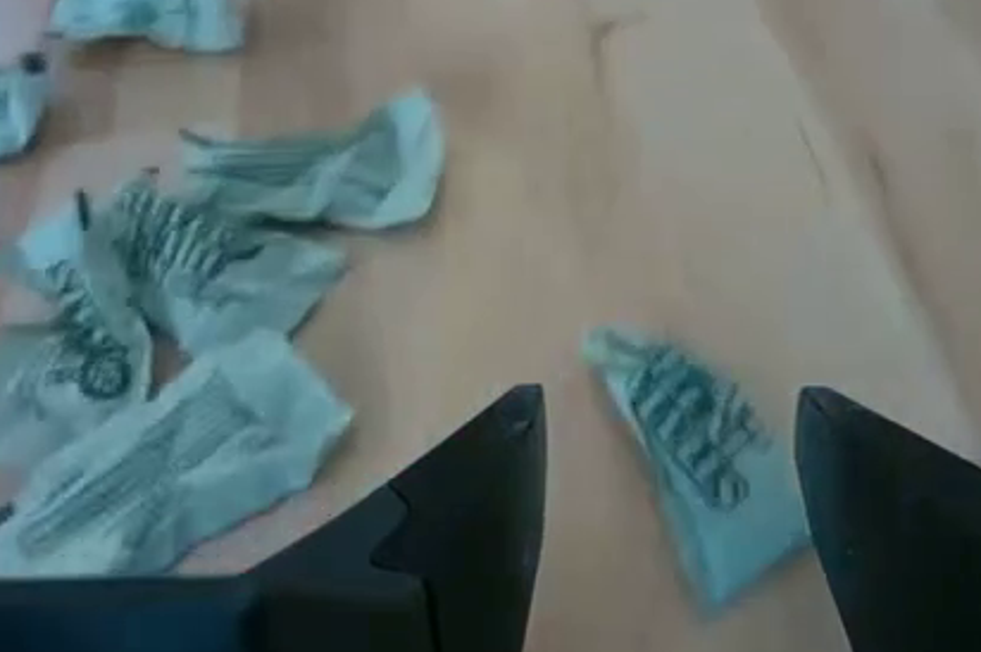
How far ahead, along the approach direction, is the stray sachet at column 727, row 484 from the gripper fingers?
6 millimeters more.
